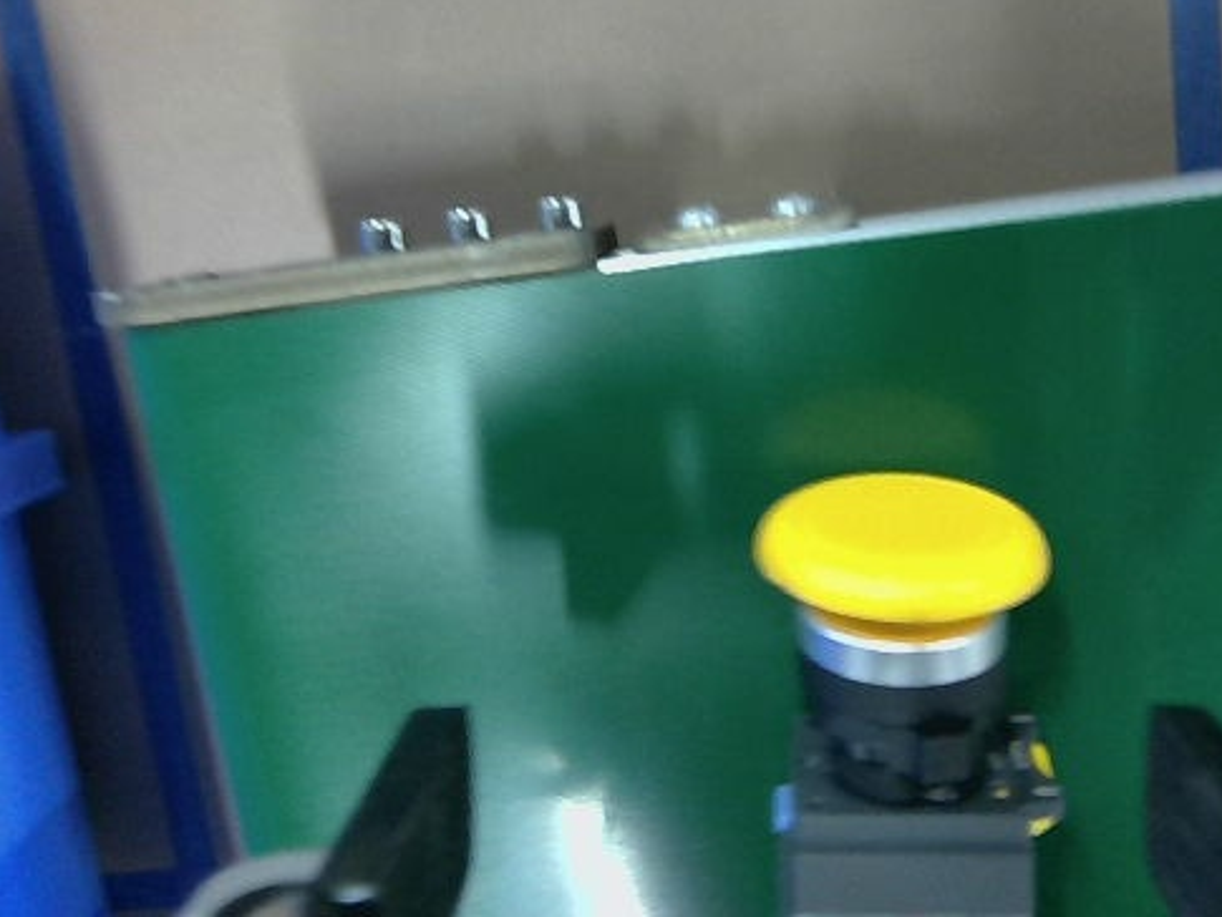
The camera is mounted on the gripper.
To reach the yellow button, which is stationary, would the blue bin seen at <3, 840> move closer to the camera or farther from the camera?
Answer:
closer
With the yellow button as the reference, is the blue bin seen at <3, 840> to its left or right in the image?
Answer:
left
For grasp planning: is the width of the yellow button less than 6 cm? Write 1 for yes and 0 for no.
Answer:
1
